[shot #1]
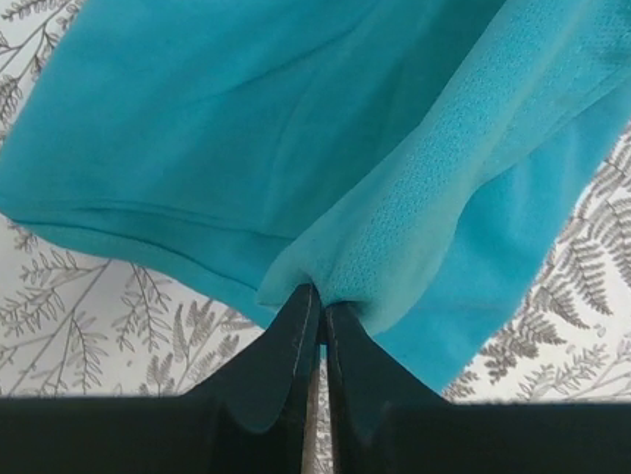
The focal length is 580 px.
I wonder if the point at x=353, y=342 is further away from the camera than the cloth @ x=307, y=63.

No.

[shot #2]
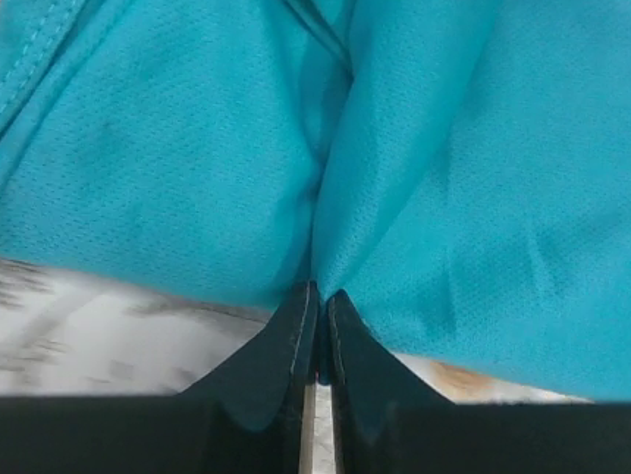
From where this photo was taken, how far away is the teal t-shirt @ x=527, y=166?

159 millimetres.

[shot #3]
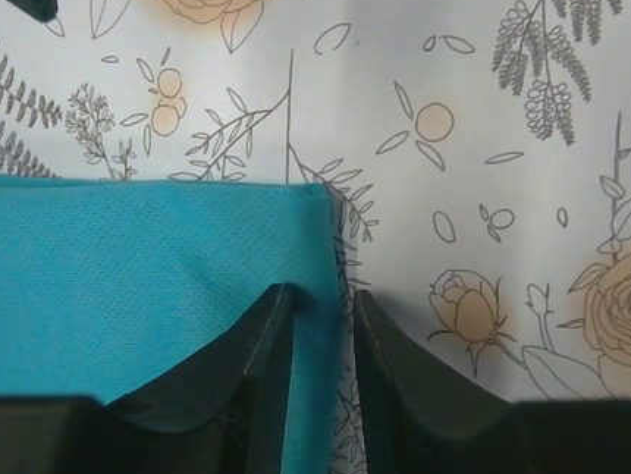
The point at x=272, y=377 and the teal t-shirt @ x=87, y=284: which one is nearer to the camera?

The point at x=272, y=377.

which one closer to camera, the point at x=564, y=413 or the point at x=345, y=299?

The point at x=564, y=413.

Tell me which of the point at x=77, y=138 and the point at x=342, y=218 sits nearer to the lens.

The point at x=342, y=218.

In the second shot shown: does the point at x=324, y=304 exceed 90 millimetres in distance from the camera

Yes.

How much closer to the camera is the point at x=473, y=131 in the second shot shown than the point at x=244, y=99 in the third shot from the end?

60 millimetres.

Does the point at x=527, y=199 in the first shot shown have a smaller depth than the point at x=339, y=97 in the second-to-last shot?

No.

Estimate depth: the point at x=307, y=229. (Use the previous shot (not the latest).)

145 millimetres.

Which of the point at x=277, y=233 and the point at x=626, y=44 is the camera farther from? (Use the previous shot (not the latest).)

The point at x=626, y=44.

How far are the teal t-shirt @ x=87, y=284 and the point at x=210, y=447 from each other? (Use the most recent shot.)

130 millimetres.

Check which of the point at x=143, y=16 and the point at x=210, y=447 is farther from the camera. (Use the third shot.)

The point at x=143, y=16.

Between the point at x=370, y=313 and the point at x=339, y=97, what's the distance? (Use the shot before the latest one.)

56 millimetres.

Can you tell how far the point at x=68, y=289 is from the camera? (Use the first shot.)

239 millimetres.

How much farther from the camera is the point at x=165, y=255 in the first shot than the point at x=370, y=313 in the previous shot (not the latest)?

85 millimetres.

